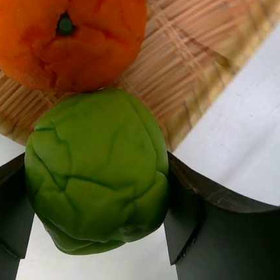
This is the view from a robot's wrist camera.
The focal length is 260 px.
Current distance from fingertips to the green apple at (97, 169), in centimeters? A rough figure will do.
5
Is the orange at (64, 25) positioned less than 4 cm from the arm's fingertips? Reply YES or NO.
NO
